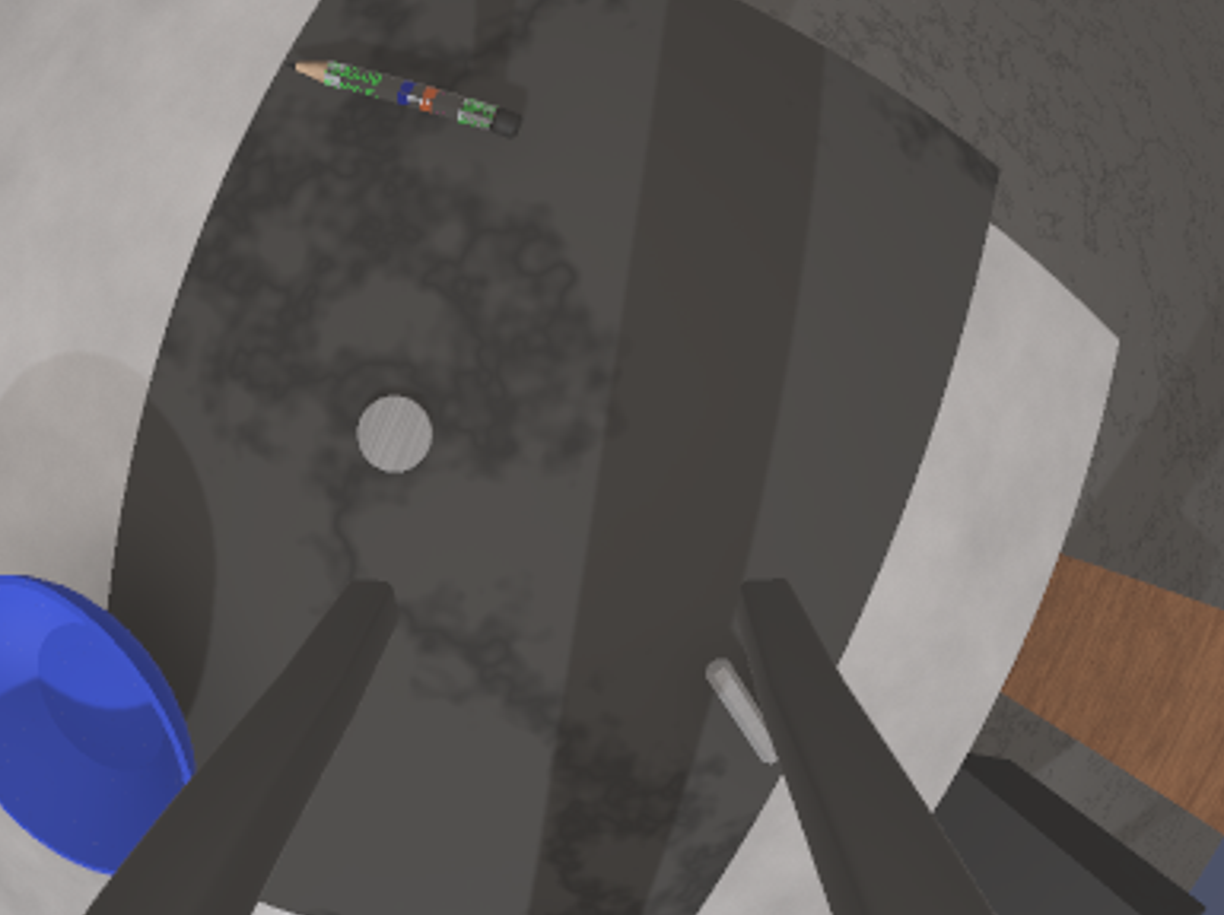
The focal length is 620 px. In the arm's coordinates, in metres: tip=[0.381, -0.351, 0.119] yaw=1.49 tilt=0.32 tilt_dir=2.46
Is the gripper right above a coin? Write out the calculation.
Coin: at (395, 433)
Going straight down, the gripper lands at: (535, 514)
Error right in the image: about -0.042 m
Error up in the image: about 0.029 m
Image right, in the arm's axes = (cos(yaw), sin(yaw)) = (cos(1.49), sin(1.49)) = (0.081, 0.997)
Image up, in the arm's axes = (-sin(yaw), cos(yaw)) = (-0.997, 0.081)
Move = error right * image right + error up * image up = -0.042 * (0.081, 0.997) + 0.029 * (-0.997, 0.081) = (-0.032, -0.040) m
Target = tip + move = (0.381, -0.351) + (-0.032, -0.040) = (0.349, -0.391) m
Length of the move = sqrt((-0.032)^2 + (-0.040)^2) = 0.051 m
Lined up (within 0.02 m)? 0.051 >= 0.02, so no
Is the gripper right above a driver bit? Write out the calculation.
Driver bit: at (742, 706)
Going straight down, the gripper lands at: (535, 514)
Error right in the image: about 0.070 m
Error up in the image: about -0.073 m
Image right, in the arm's axes = (cos(yaw), sin(yaw)) = (cos(1.49), sin(1.49)) = (0.081, 0.997)
Image up, in the arm's axes = (-sin(yaw), cos(yaw)) = (-0.997, 0.081)
Move = error right * image right + error up * image up = 0.070 * (0.081, 0.997) + (-0.073) * (-0.997, 0.081) = (0.078, 0.064) m
Target = tip + move = (0.381, -0.351) + (0.078, 0.064) = (0.459, -0.287) m
Length of the move = sqrt(0.078^2 + 0.064^2) = 0.101 m
Lined up (within 0.02 m)? 0.101 >= 0.02, so no
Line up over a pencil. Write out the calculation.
Pencil: at (414, 96)
Going straight down, the gripper lands at: (535, 514)
Error right in the image: about -0.036 m
Error up in the image: about 0.136 m
Image right, in the arm's axes = (cos(yaw), sin(yaw)) = (cos(1.49), sin(1.49)) = (0.081, 0.997)
Image up, in the arm's axes = (-sin(yaw), cos(yaw)) = (-0.997, 0.081)
Move = error right * image right + error up * image up = -0.036 * (0.081, 0.997) + 0.136 * (-0.997, 0.081) = (-0.139, -0.025) m
Target = tip + move = (0.381, -0.351) + (-0.139, -0.025) = (0.242, -0.376) m
Length of the move = sqrt((-0.139)^2 + (-0.025)^2) = 0.141 m
Already lined up (within 0.02 m)? 0.141 >= 0.02, so no
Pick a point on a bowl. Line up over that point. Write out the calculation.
Bowl: at (61, 716)
Going straight down, the gripper lands at: (535, 514)
Error right in the image: about -0.202 m
Error up in the image: about -0.075 m
Image right, in the arm's axes = (cos(yaw), sin(yaw)) = (cos(1.49), sin(1.49)) = (0.081, 0.997)
Image up, in the arm's axes = (-sin(yaw), cos(yaw)) = (-0.997, 0.081)
Move = error right * image right + error up * image up = -0.202 * (0.081, 0.997) + (-0.075) * (-0.997, 0.081) = (0.058, -0.207) m
Target = tip + move = (0.381, -0.351) + (0.058, -0.207) = (0.439, -0.558) m
Length of the move = sqrt(0.058^2 + (-0.207)^2) = 0.215 m
Already lined up (within 0.02 m)? 0.215 >= 0.02, so no
